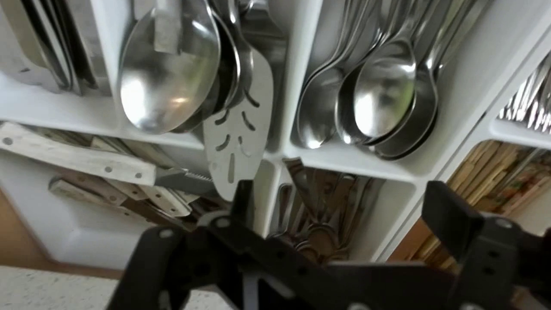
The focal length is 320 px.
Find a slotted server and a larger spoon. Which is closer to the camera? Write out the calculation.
Slotted server: pixel (241, 128), depth ≈ 22.8 cm
Larger spoon: pixel (170, 82), depth ≈ 20.1 cm
Depths: 20.1 < 22.8
Closer: larger spoon
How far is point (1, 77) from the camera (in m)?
0.242
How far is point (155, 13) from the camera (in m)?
0.191
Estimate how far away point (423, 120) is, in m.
0.236
